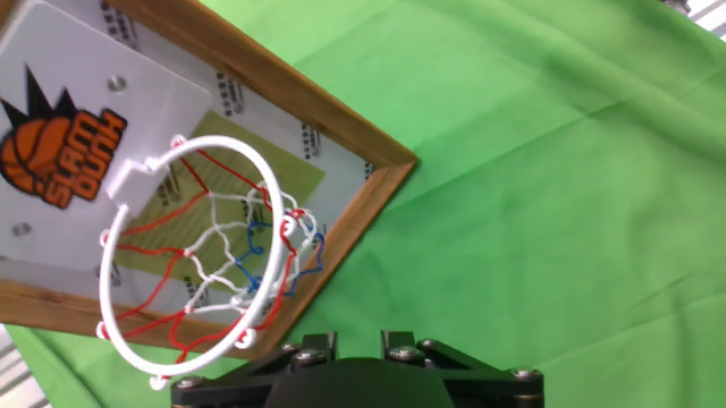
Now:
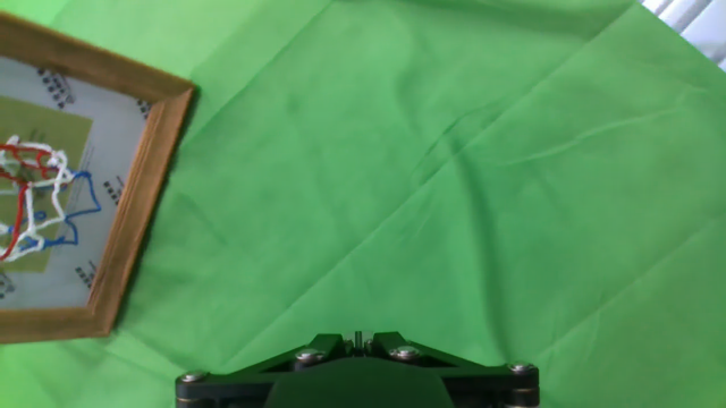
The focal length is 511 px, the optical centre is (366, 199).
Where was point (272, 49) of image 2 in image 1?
[505, 145]
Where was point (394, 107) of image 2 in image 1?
[618, 241]
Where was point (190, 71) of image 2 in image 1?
[416, 145]
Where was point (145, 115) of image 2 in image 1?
[367, 176]
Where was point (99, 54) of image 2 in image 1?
[356, 121]
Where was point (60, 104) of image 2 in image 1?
[307, 156]
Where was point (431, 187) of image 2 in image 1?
[635, 335]
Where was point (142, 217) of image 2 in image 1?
[330, 264]
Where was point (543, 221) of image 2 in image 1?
out of view
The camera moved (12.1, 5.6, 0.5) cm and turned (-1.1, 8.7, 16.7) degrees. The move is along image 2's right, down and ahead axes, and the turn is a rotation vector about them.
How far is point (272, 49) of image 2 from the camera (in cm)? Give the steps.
Match in image 1: (505, 145)
Lens distortion: small
With the camera's turn undone = (505, 145) rotated by (1.1, -8.7, -16.7) degrees = (404, 111)
Shift in x = 404 - 272 = 132 px
Pixels from centre = 404 - 366 = 38 px
Depth = (focal length * move right - pixels from centre * move ahead) / shift = (511 * 12.1 - 38 * 0.5) / 132 = (6183.1 - 19) / 132 = 6164.1 / 132 = 46.7 cm
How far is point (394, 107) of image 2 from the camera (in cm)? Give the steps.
Match in image 1: (618, 241)
Lens distortion: small
With the camera's turn undone = (618, 241) rotated by (1.1, -8.7, -16.7) degrees = (528, 170)
Shift in x = 528 - 394 = 134 px
Pixels from centre = 528 - 366 = 162 px
Depth = (focal length * move right - pixels from centre * move ahead) / shift = (511 * 12.1 - 162 * 0.5) / 134 = (6183.1 - 81) / 134 = 6102.1 / 134 = 45.5 cm
